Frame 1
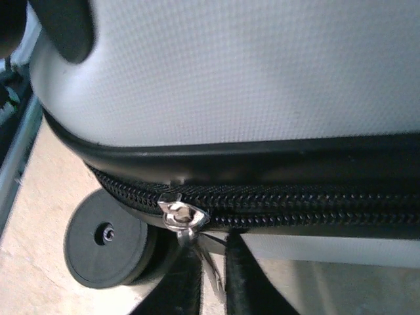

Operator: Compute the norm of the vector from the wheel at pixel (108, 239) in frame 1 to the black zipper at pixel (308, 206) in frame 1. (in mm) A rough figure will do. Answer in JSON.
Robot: {"result_mm": 123}
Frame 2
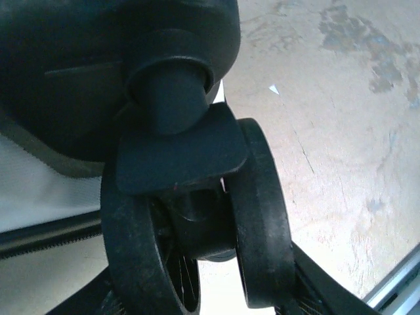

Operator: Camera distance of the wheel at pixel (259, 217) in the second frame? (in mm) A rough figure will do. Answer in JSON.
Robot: {"result_mm": 64}
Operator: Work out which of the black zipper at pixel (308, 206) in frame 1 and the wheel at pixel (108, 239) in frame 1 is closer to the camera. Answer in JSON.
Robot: {"result": "black zipper"}
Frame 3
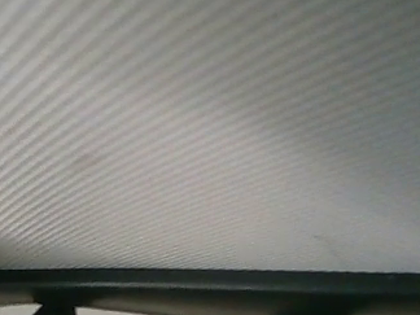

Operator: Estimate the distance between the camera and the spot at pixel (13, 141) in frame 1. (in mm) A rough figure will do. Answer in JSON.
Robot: {"result_mm": 281}
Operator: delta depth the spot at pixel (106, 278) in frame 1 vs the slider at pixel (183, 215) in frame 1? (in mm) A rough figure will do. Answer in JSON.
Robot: {"result_mm": 63}
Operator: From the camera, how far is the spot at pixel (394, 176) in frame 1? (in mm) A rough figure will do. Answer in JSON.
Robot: {"result_mm": 54}
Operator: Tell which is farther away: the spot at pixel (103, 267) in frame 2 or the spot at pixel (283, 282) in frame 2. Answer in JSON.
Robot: {"result": "spot at pixel (103, 267) in frame 2"}
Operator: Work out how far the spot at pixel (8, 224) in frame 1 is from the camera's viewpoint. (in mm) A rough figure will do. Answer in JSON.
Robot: {"result_mm": 223}
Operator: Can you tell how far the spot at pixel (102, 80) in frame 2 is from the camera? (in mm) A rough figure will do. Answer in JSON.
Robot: {"result_mm": 76}
